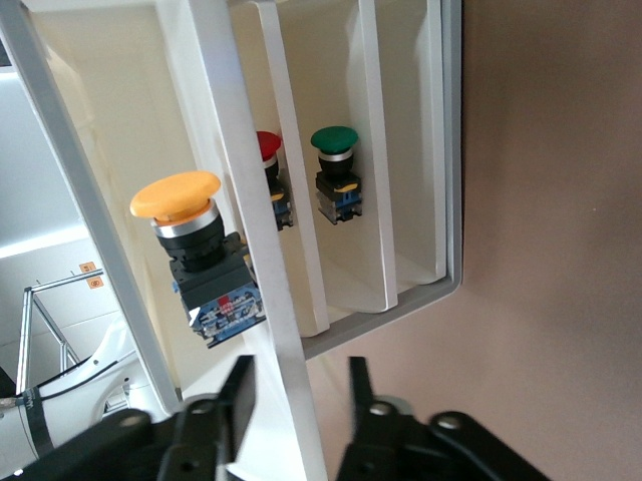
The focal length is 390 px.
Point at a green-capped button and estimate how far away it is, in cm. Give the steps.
Position in the image: (335, 139)
Endpoints: (311, 140), (356, 140)
Apparent size = 356 - 311 = 45 px
Physical size ≈ 3.7 cm
Depth = focal length * physical size / apparent size = 390 * 3.7 / 45 = 32.1 cm
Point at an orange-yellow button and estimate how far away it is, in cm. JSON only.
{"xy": [177, 197], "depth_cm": 19.9}
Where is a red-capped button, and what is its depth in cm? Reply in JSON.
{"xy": [268, 140], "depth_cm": 28.6}
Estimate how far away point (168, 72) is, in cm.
28.8
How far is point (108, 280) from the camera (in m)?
0.238
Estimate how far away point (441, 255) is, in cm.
37.1
